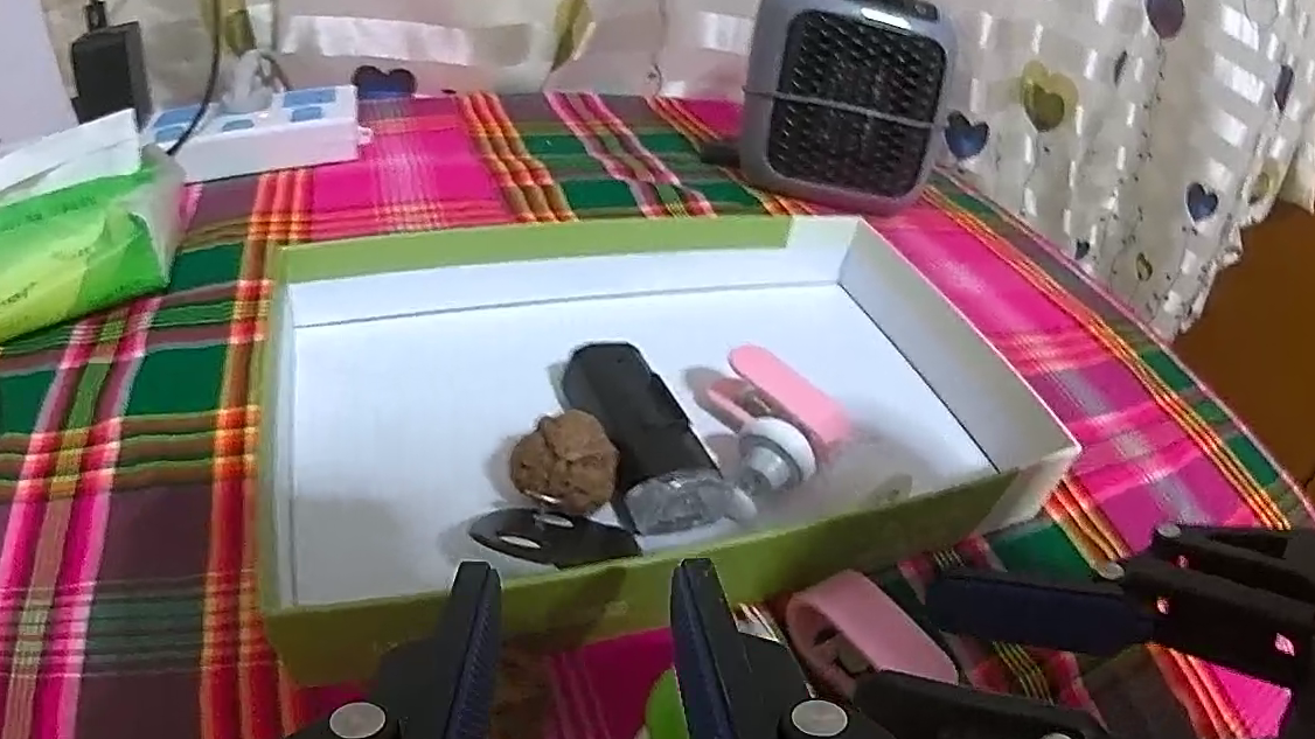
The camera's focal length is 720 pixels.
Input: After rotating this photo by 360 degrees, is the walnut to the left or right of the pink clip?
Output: left
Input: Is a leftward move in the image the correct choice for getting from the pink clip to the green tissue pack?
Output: yes
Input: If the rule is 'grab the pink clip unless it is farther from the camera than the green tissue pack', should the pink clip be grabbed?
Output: yes
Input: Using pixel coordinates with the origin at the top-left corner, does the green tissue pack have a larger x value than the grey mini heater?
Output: no
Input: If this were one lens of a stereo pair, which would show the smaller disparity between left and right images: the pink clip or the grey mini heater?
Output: the grey mini heater
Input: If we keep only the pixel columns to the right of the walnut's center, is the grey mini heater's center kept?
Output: yes
